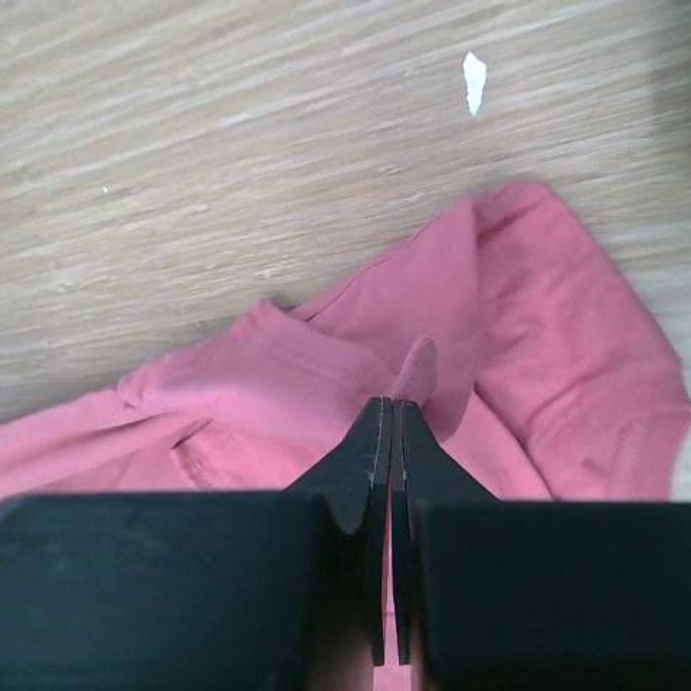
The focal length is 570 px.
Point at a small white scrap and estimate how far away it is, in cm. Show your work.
Location: (475, 71)
Edge pixels: (475, 56), (475, 114)
Apparent span = 114 - 56 = 58 px
Physical span: about 2.8 cm
Depth = focal length * physical span / apparent span = 570 * 2.8 / 58 = 27.5 cm
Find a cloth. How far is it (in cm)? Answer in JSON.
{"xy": [497, 320], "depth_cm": 27.6}
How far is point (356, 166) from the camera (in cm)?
29.8
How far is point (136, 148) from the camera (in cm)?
34.6
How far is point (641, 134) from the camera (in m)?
0.252
